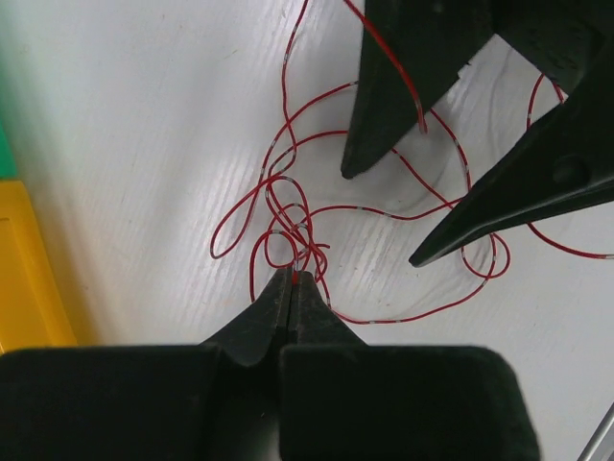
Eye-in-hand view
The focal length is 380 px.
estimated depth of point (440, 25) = 5 inches
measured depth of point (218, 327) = 8 inches
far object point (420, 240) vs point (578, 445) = Point (578, 445)
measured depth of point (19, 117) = 7 inches
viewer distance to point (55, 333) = 7 inches
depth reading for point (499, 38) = 7 inches
